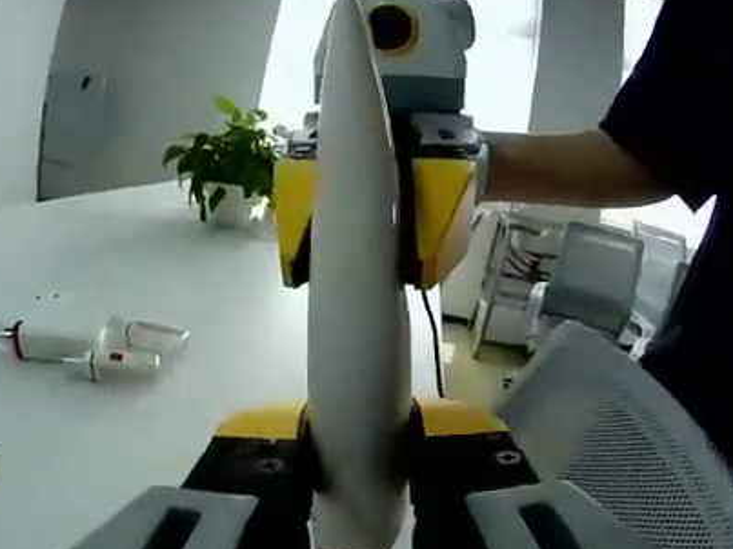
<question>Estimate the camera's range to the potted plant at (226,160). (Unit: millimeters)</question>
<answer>922 millimeters.</answer>
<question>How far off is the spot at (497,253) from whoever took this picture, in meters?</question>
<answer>2.228 meters.</answer>
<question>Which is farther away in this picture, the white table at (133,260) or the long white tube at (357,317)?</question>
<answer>The white table.</answer>
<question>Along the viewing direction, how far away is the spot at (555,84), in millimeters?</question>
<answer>2024 millimeters.</answer>
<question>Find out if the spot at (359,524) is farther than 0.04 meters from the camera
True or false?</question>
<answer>True.</answer>
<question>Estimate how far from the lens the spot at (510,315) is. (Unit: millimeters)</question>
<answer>2207 millimeters.</answer>
